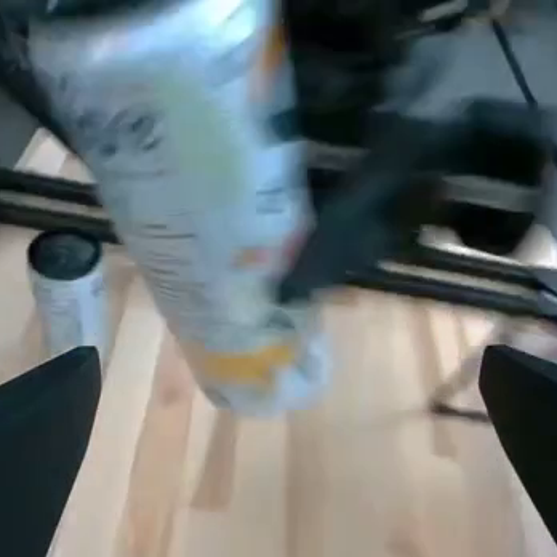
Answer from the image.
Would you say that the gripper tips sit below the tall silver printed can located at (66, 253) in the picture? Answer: Yes.
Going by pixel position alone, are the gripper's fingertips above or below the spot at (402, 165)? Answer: Below.
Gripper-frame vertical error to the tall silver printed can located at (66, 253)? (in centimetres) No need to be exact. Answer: 6 centimetres down.
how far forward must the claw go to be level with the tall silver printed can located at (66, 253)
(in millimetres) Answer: 279 millimetres.
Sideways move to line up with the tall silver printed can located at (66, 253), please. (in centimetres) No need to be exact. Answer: 15 centimetres left.
